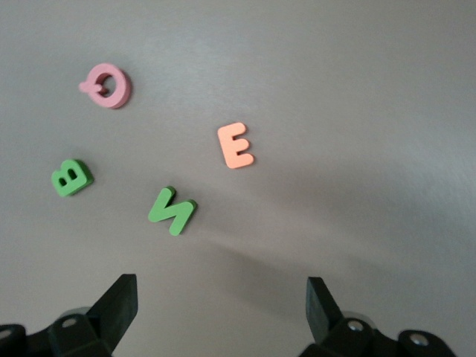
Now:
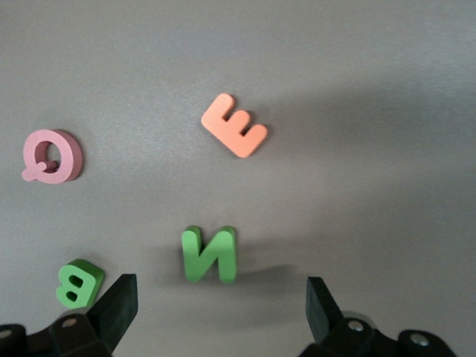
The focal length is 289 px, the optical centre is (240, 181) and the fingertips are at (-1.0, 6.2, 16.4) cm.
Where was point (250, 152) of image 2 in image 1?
[235, 166]
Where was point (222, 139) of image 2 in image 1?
[224, 149]
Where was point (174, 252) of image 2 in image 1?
[149, 195]
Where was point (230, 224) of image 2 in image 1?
[195, 201]
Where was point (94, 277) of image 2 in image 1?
[86, 179]
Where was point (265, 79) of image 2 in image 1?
[273, 128]
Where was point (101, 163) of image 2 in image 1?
[138, 111]
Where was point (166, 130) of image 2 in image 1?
[193, 119]
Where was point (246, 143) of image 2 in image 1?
[236, 160]
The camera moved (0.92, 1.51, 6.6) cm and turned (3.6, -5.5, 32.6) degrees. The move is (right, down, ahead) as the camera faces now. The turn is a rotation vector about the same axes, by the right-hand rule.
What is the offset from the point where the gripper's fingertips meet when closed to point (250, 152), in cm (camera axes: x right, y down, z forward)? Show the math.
In image 1: (235, 166)
Lens distortion: small
Without the rotation = (235, 166) rotated by (-3.6, 5.5, -32.6) degrees = (259, 181)
Parallax in y = 181 − 152 = 29 px
Pixels from centre = 181 − 181 = 0 px
Depth = (focal length × move down − pixels from centre × move ahead) / parallax = (289 × 1.51 − 0 × 6.6) / 29 = (436.39 − 0) / 29 = 436.39 / 29 = 15.0 cm
Right of the camera = (x − centre x) × depth / focal length = (250 − 240) × 15.0 / 289 = 0.5 cm
Down from the camera = (y − centre y) × depth / focal length = (152 − 181) × 15.0 / 289 = -1.5 cm
Offset = (right, down, depth) − fingertips = (0.5, -1.5, 15.0) − (-1.0, 6.2, 16.4) = (1.5, -7.7, -1.4) cm
Between the fingers? no
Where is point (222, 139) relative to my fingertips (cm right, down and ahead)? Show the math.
In image 1: (224, 149)
Lens distortion: small
Without the rotation = (224, 149) rotated by (-3.6, 5.5, -32.6) degrees = (241, 172)
Parallax in y = 172 − 139 = 33 px
Pixels from centre = 172 − 181 = -9 px
Depth = (focal length × move down − pixels from centre × move ahead) / parallax = (289 × 1.51 − (-9) × 6.6) / 33 = (436.39 − (-59.4)) / 33 = 495.79 / 33 = 15.0 cm
Right of the camera = (x − centre x) × depth / focal length = (222 − 240) × 15.0 / 289 = -0.9 cm
Down from the camera = (y − centre y) × depth / focal length = (139 − 181) × 15.0 / 289 = -2.2 cm
Offset = (right, down, depth) − fingertips = (-0.9, -2.2, 15.0) − (-1.0, 6.2, 16.4) = (0.1, -8.4, -1.4) cm
Between the fingers? no
